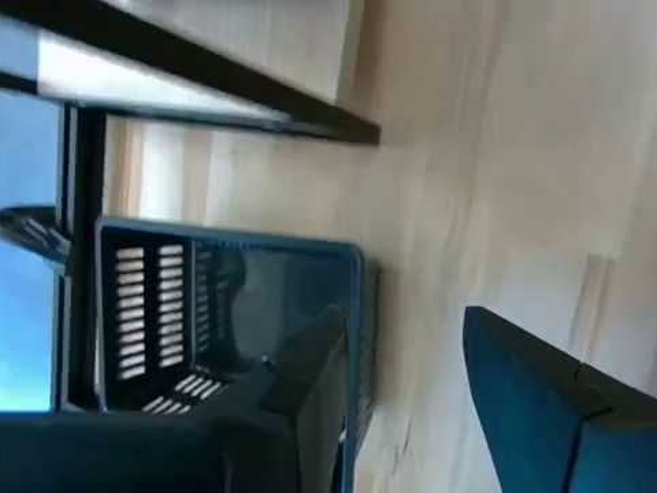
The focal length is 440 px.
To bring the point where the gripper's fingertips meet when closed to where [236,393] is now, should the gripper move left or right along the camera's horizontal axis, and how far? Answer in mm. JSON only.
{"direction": "left", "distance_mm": 35}

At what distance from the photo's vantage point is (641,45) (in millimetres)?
162

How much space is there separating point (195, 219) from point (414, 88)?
0.512ft

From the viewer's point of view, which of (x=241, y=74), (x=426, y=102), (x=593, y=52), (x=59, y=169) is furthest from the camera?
(x=59, y=169)

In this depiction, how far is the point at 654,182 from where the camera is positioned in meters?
0.163

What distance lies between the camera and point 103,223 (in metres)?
0.238

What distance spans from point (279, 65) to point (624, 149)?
0.151m

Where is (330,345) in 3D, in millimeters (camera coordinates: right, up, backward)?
(1, -18, -81)

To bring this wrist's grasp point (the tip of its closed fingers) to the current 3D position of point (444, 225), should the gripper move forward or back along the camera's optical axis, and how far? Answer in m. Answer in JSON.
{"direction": "forward", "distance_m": 0.100}

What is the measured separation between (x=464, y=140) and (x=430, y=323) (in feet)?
0.293

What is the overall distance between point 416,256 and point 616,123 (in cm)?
10.3

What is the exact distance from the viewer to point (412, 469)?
0.740 feet

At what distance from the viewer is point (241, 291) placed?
27.1 centimetres

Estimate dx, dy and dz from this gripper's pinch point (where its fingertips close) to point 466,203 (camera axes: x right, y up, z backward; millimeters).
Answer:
(43, 40, -94)

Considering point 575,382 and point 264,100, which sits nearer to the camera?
point 575,382

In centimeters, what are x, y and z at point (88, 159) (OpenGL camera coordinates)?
(-16.0, 5.9, -31.5)

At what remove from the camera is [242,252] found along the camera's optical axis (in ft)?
0.878

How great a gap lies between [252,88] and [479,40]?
117 mm

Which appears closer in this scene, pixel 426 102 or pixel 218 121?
pixel 426 102

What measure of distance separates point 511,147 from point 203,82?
13.4 centimetres

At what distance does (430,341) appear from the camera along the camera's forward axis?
215 mm

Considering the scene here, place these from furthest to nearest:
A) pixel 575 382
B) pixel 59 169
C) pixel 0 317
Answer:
1. pixel 0 317
2. pixel 59 169
3. pixel 575 382

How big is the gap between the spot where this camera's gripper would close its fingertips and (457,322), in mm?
109

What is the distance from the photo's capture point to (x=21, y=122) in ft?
1.188

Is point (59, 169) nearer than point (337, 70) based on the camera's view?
No

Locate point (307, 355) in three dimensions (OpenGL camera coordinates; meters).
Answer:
(-0.003, -0.019, -0.077)

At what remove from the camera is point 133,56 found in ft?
0.326
